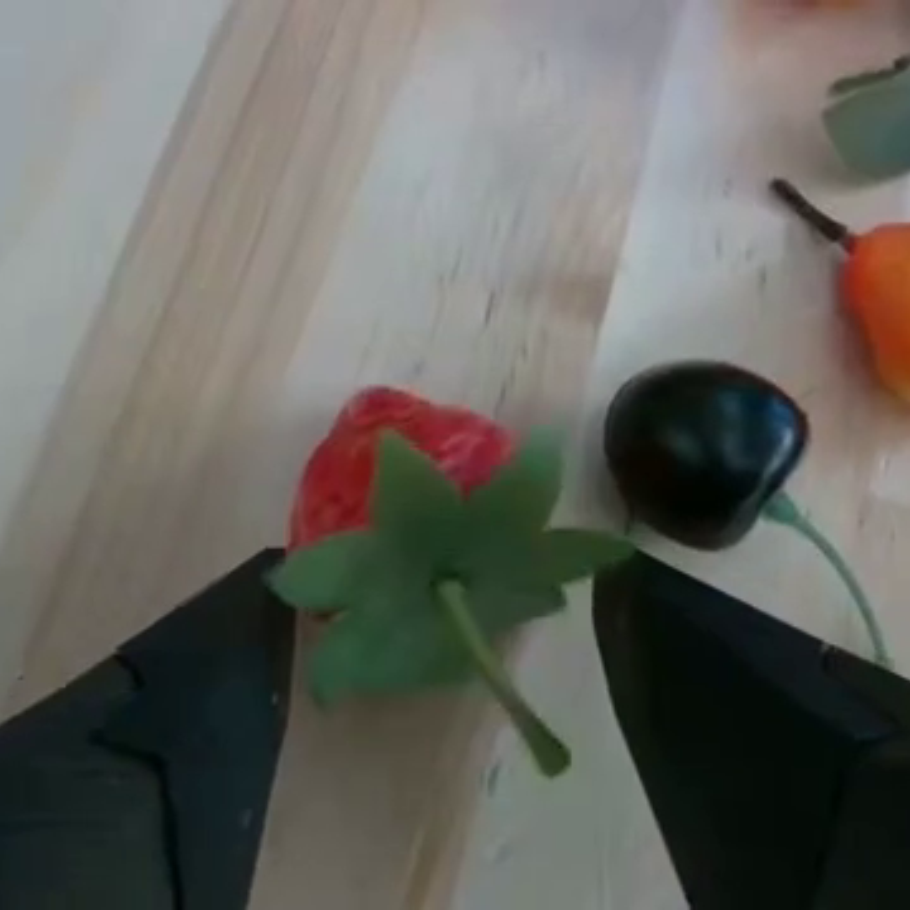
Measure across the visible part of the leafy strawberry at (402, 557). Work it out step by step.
Physical size: about 3.3 cm
Edges: (293, 522), (560, 609)
Size in the image = sqrt((560 - 293)^2 + (609 - 522)^2) = 281 px
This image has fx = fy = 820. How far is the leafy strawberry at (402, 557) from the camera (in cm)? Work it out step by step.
Distance from the camera = focal length * physical size / size in the image = 820 * 3.3 / 281 = 9.6 cm
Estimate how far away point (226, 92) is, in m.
0.135
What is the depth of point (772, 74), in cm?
14.7
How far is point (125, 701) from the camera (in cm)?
6.6
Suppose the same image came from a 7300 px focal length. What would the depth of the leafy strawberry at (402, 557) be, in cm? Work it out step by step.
Distance from the camera = focal length * physical size / size in the image = 7300 * 3.3 / 281 = 85.7 cm
